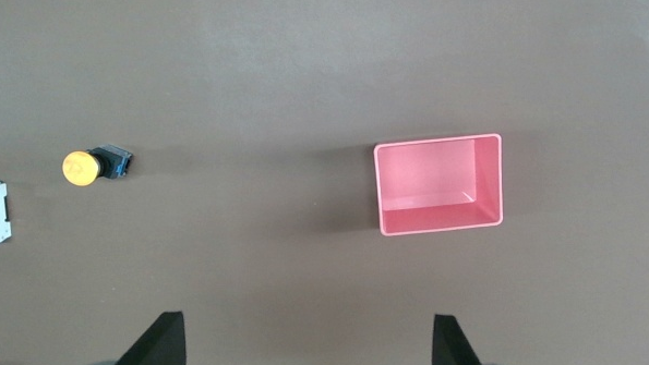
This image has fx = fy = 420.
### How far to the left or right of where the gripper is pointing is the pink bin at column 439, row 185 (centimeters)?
14.3 cm right

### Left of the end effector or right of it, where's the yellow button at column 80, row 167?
left

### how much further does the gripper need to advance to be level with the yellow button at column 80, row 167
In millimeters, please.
~309 mm

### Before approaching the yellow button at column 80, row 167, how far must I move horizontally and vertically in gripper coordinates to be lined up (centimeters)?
27.5 cm left, 3.0 cm up

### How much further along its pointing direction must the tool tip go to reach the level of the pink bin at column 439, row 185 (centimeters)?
~39.3 cm

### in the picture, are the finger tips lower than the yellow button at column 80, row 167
yes

